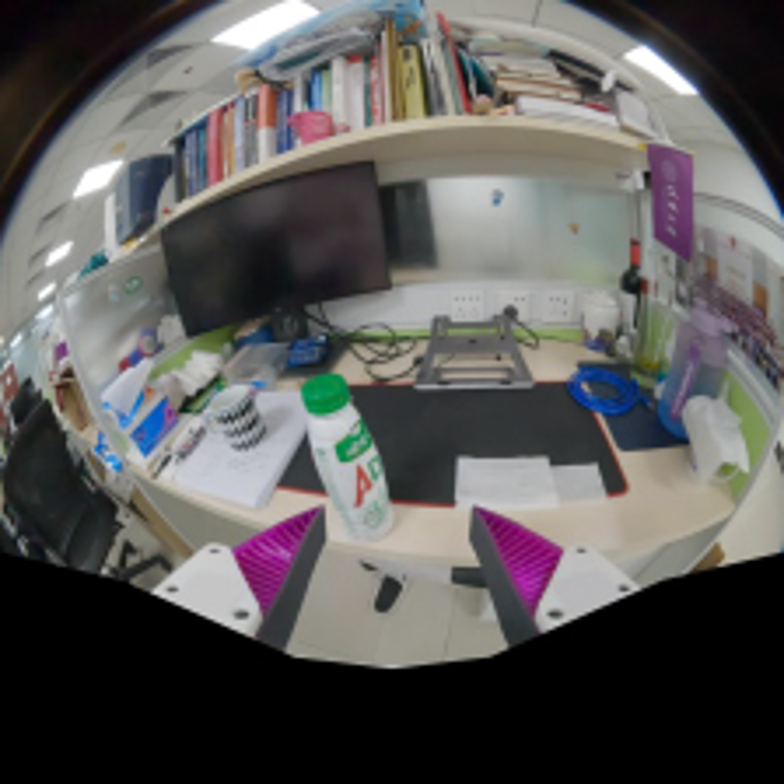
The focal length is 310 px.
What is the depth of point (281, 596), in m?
0.07
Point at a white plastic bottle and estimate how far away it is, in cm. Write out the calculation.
Location: (348, 460)
Endpoints: (321, 469), (372, 446)
Size in pixels = √((372 - 321)² + (469 - 446)²) = 56 px
Actual size ≈ 4.8 cm
Distance from the camera = focal length · actual size / size in pixels = 310 · 4.8 / 56 = 26.6 cm
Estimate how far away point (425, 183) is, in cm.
59.6
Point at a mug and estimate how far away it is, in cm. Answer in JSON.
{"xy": [232, 411], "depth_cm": 43.0}
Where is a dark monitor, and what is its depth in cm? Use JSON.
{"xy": [313, 239], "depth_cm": 60.7}
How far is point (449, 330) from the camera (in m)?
0.74
